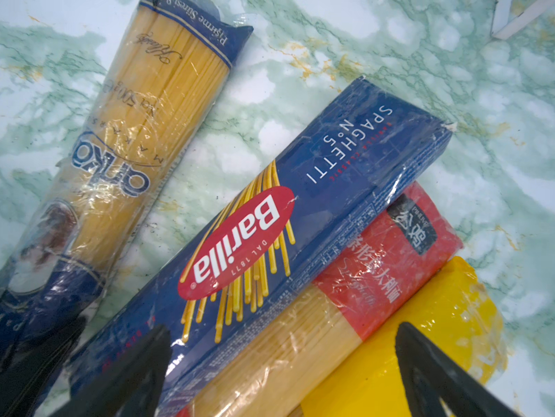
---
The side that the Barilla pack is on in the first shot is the right.
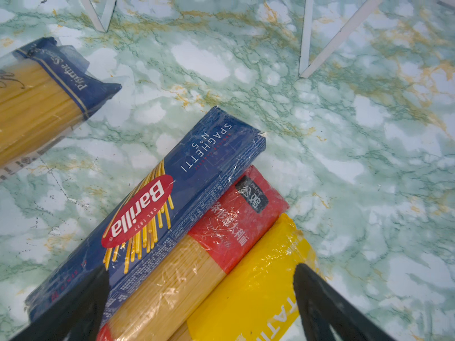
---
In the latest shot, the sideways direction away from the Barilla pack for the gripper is right.
